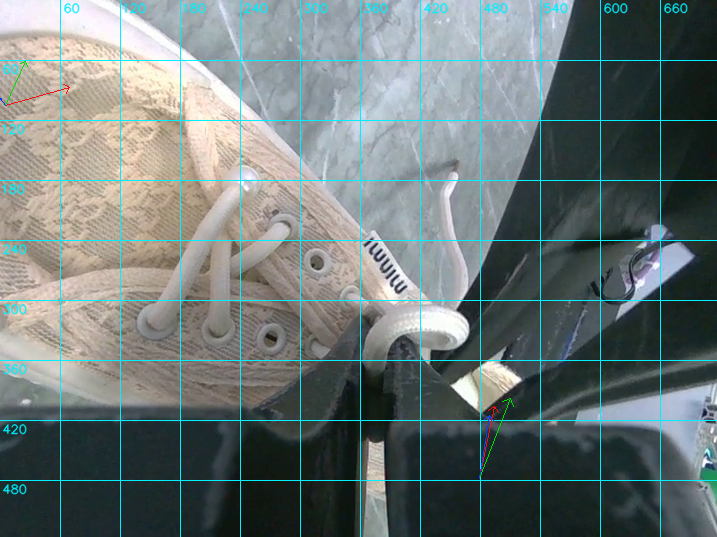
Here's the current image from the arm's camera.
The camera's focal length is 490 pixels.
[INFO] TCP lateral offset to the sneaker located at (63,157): 0.073 m left
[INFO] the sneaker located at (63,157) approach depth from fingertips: 0.010 m
